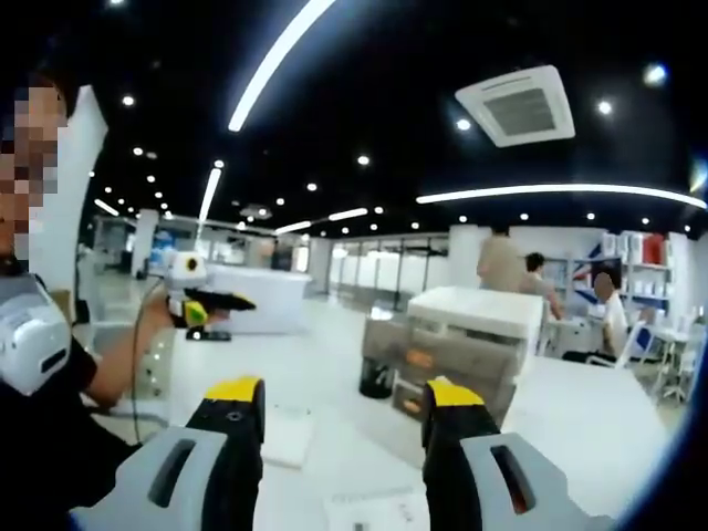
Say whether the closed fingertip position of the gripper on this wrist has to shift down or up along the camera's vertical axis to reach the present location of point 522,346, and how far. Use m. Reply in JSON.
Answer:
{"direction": "down", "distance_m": 0.043}

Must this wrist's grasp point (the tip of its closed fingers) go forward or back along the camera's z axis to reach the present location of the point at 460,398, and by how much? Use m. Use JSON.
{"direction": "back", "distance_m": 0.047}

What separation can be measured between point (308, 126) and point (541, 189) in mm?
3242

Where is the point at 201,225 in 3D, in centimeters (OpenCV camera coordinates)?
(-383.3, -128.5, 519.8)

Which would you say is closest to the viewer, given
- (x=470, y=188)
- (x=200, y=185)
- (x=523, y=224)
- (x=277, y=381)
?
(x=277, y=381)

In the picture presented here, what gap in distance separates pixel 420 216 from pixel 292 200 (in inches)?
115.17

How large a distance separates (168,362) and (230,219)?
5.722 metres

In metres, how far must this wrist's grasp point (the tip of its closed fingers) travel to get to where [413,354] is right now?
0.163

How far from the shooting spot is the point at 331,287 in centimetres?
543.1

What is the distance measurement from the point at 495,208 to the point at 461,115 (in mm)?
2770

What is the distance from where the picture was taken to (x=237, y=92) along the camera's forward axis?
5.559ft

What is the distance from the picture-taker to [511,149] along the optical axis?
2.060 m

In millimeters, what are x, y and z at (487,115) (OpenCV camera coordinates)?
(1157, -1322, 1363)

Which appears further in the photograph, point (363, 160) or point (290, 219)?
point (290, 219)

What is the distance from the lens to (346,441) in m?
0.300

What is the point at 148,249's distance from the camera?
181.09 inches

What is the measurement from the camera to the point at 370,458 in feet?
0.862

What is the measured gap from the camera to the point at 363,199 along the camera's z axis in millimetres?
4649

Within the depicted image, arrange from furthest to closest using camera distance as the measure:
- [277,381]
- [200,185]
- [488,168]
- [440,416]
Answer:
[200,185], [488,168], [277,381], [440,416]

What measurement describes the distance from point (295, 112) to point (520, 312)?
9.106 feet

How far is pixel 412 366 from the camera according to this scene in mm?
268

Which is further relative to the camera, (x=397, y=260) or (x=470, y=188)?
(x=397, y=260)

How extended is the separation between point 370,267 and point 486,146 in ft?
12.085

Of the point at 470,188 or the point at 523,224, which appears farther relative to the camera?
the point at 523,224

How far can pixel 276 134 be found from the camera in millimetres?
2598

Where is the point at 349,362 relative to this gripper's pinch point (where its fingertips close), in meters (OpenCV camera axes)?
(-0.009, 0.208, 0.541)

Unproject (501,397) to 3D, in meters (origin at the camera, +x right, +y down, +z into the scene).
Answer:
(0.221, 0.178, 0.250)
